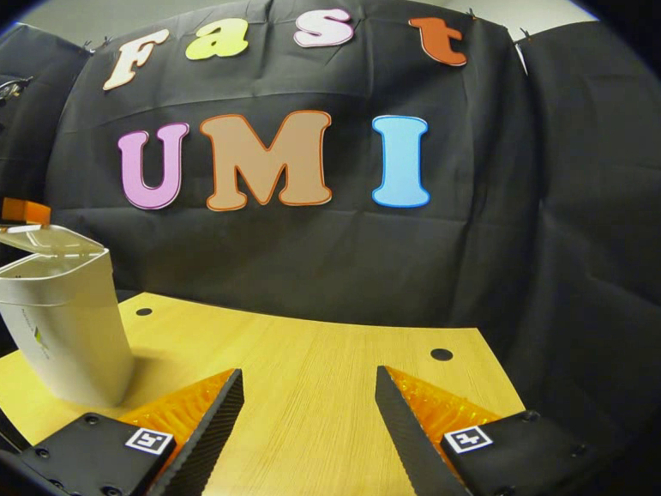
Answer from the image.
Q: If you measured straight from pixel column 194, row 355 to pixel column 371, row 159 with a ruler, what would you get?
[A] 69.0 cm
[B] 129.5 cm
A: A
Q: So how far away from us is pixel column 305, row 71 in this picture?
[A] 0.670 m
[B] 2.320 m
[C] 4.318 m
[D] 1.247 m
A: A
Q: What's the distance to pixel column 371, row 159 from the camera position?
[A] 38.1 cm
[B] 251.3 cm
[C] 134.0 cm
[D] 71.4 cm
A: D
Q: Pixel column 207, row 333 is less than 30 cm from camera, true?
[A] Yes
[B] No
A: B
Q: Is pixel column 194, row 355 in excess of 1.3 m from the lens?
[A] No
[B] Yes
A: A
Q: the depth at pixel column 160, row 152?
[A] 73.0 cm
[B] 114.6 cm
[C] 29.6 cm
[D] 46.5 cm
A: A
